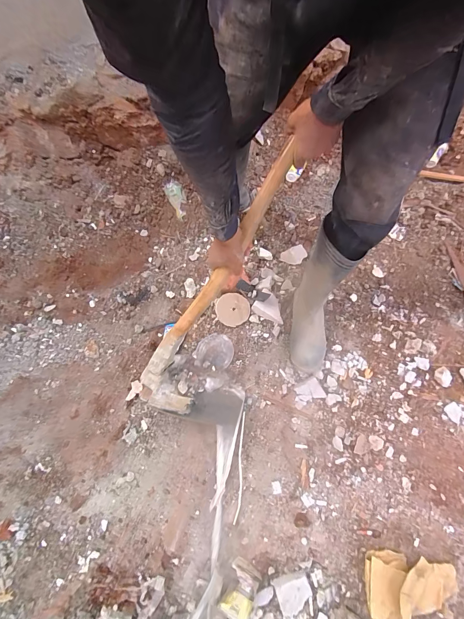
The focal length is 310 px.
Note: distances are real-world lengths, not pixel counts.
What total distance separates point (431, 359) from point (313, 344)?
33.4 cm

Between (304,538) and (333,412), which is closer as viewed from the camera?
(304,538)

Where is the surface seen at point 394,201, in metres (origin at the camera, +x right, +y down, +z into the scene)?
(0.274, -0.182, 0.524)

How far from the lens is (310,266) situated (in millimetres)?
817

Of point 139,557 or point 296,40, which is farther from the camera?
point 139,557

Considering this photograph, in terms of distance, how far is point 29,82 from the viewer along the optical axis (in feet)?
3.382

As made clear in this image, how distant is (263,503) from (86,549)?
0.421 m

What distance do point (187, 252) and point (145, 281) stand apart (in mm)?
171

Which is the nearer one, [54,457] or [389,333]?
[54,457]

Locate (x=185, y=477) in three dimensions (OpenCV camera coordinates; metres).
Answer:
(-0.118, 0.422, 0.786)

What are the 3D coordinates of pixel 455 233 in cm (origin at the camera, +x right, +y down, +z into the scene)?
(77.4, -26.2, 107.9)

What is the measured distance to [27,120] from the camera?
1.049m

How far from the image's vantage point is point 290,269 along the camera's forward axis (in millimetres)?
1055

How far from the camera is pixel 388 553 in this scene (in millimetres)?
656

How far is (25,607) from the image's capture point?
0.683 m

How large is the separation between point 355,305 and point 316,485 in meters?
0.519

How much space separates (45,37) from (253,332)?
1.156m

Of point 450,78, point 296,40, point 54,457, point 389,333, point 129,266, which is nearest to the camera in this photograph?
point 450,78

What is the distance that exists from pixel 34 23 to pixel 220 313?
107.3cm

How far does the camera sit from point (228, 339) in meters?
0.936

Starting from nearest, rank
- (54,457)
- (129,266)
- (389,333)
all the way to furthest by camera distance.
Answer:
1. (54,457)
2. (389,333)
3. (129,266)

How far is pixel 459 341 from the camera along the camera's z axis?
2.968 ft

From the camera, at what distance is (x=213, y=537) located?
71.4 cm
